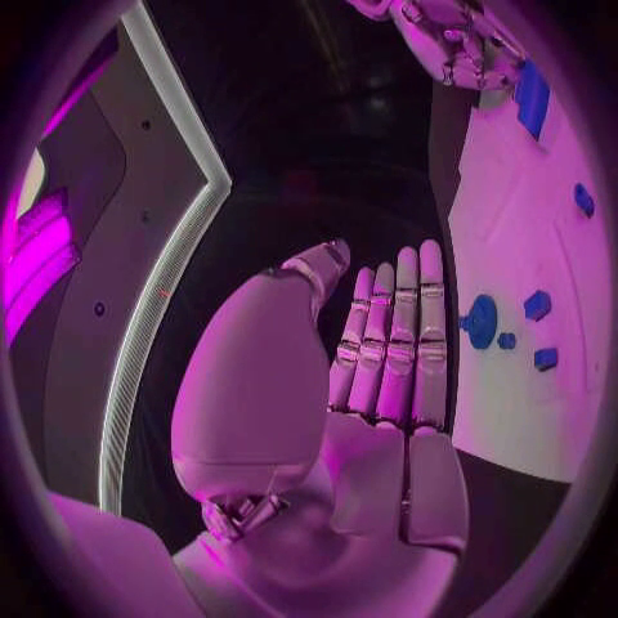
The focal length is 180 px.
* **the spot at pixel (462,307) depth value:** 23.2 cm
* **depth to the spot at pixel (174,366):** 76.1 cm
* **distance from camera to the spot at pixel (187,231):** 98.6 cm
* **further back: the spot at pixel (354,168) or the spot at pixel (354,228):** the spot at pixel (354,168)
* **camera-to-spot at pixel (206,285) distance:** 84.8 cm
